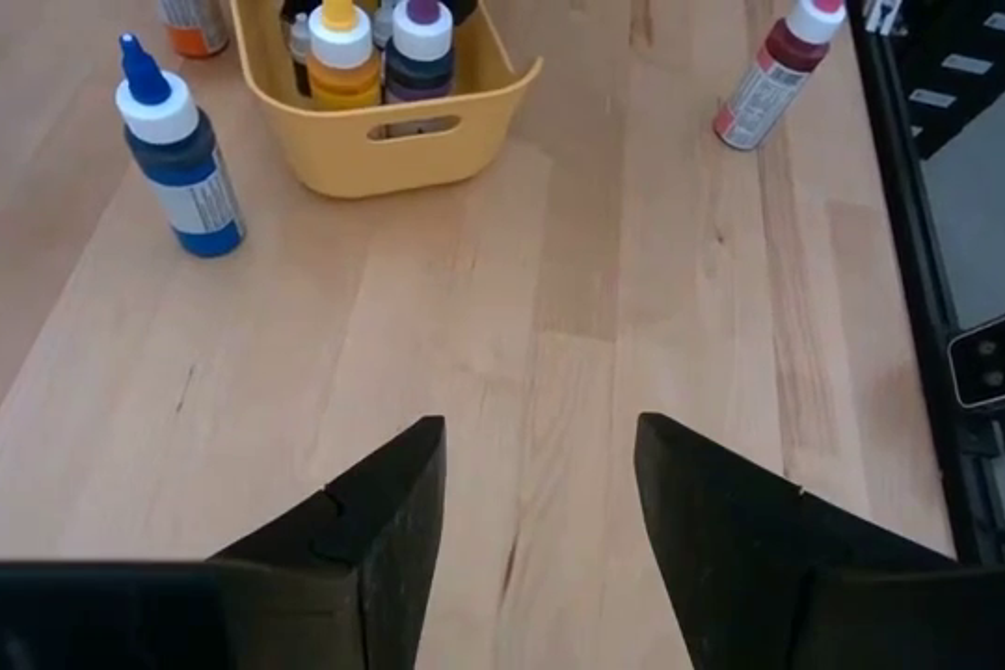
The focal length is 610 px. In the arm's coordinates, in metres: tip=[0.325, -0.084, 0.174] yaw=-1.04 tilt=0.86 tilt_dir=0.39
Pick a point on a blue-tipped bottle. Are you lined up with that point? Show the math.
Blue-tipped bottle: pixel (170, 129)
Spot straight below the gripper: (449, 579)
Gap right in the picture: about -0.128 m
Gap up in the picture: about 0.155 m
Picture right, in the arm's axes = (cos(yaw), sin(yaw)) = (cos(-1.04), sin(-1.04)) = (0.506, -0.862)
Picture up, in the arm's axes = (-sin(yaw), cos(yaw)) = (0.862, 0.506)
Move = gap right * picture right + gap up * picture up = -0.128 * (0.506, -0.862) + 0.155 * (0.862, 0.506) = (0.069, 0.189) m
Target = tip + move = (0.325, -0.084) + (0.069, 0.189) = (0.394, 0.105) m
Distance to move = sqrt(0.069^2 + 0.189^2) = 0.201 m
Lined up (within 0.02 m)? 0.201 >= 0.02, so no
